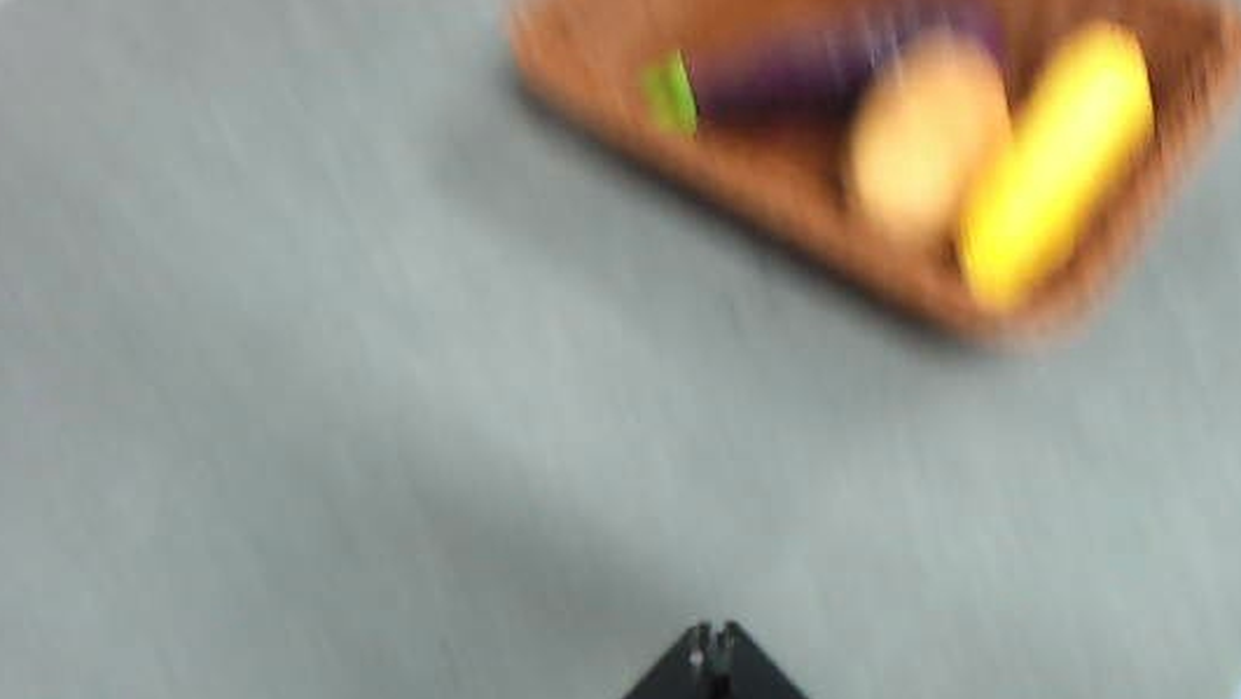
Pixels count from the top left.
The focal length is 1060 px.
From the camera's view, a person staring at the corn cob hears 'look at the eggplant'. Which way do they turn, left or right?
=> left
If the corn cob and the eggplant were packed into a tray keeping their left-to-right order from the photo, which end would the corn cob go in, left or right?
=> right
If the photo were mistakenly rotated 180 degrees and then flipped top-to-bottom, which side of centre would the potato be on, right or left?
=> left
